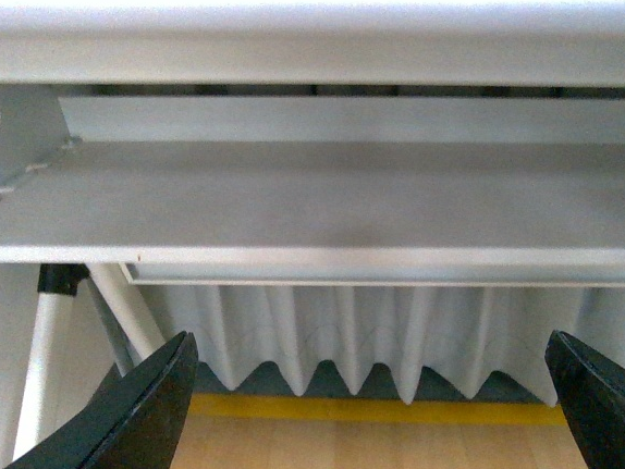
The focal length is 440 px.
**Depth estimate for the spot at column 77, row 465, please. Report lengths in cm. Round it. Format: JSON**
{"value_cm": 6}

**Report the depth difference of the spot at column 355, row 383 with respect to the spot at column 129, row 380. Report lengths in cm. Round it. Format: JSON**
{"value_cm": 74}

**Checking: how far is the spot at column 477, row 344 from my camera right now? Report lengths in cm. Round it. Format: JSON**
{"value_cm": 80}

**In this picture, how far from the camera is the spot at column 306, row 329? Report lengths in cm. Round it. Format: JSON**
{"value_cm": 83}

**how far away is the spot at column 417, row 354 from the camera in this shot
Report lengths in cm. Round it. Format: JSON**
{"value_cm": 79}

